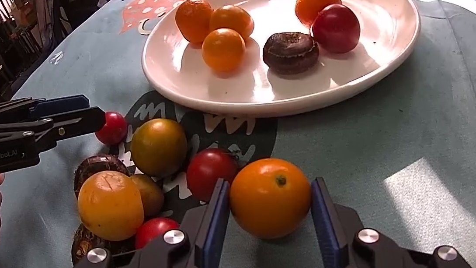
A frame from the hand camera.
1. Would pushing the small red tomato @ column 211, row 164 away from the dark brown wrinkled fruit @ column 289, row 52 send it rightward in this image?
No.
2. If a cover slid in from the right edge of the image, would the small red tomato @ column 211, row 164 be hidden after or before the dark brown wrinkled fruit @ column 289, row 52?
After.
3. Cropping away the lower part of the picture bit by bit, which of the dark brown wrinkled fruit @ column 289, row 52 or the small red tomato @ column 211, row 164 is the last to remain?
The dark brown wrinkled fruit.
